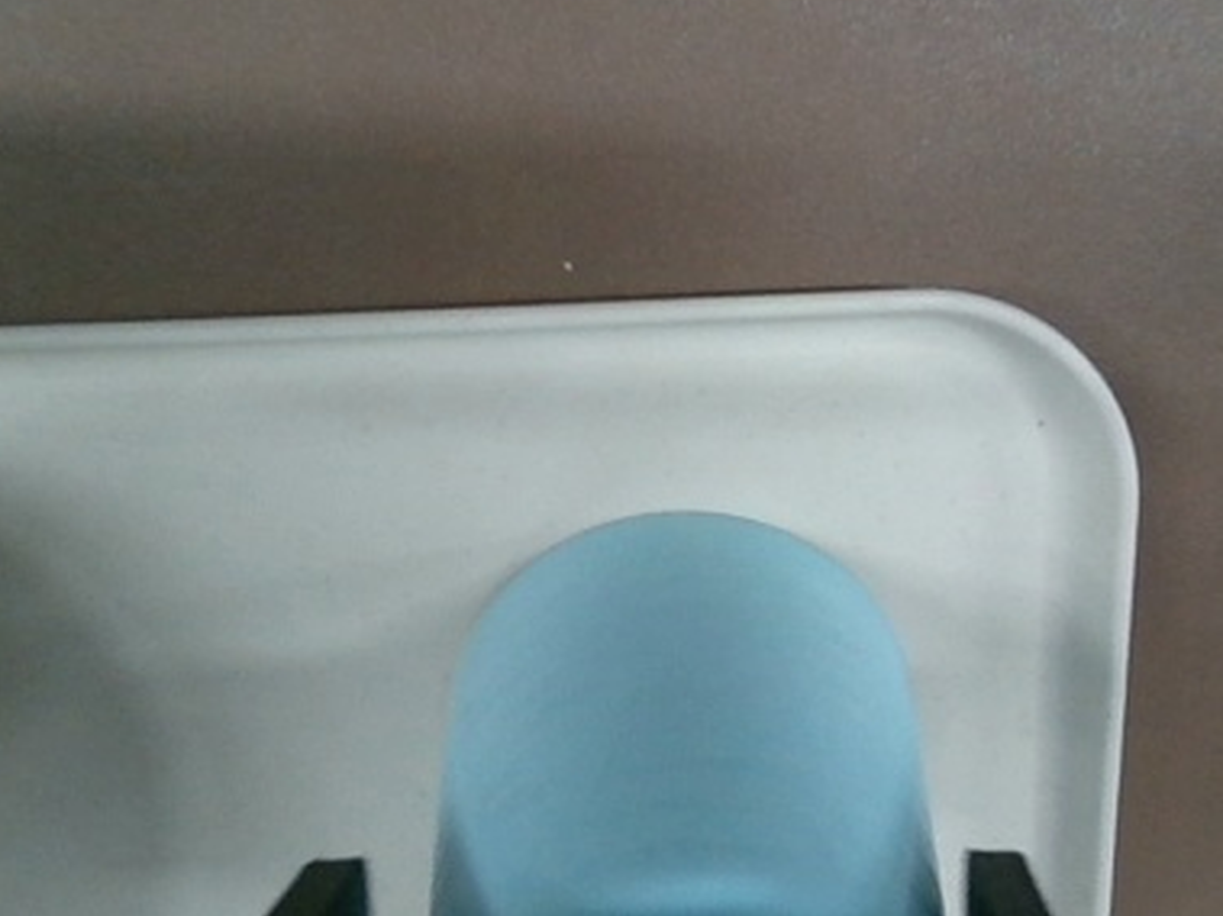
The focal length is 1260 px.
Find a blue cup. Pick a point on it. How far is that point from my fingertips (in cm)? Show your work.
Where the fingertips would meet: at (670, 899), depth ≈ 16.4 cm
Blue cup: at (679, 836), depth ≈ 13.2 cm
Ahead = object depth - fingertip depth = 13.2 - 16.4 = -3.2 cm
Right of the fingertips ≈ 0.3 cm
Down from the fingertips ≈ -1.9 cm
Straight-line distance = sqrt(ahead^2 + right^2 + down^2) = sqrt((-3.2)^2 + 0.3^2 + (-1.9)^2) = 3.7 cm
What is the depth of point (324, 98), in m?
0.173
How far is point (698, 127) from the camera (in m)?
0.179
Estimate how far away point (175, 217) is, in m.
0.176
